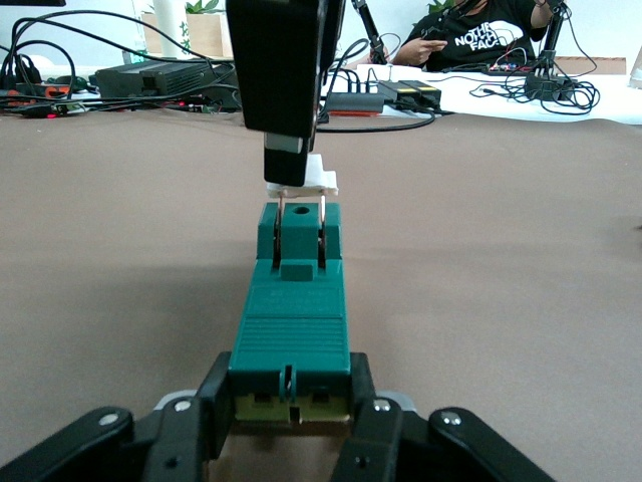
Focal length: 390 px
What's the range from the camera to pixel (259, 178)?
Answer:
Roughly 37.1 cm
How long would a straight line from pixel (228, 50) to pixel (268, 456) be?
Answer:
Roughly 111.3 cm
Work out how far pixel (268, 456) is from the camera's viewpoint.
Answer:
Roughly 13.6 cm
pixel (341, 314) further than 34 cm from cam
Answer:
No
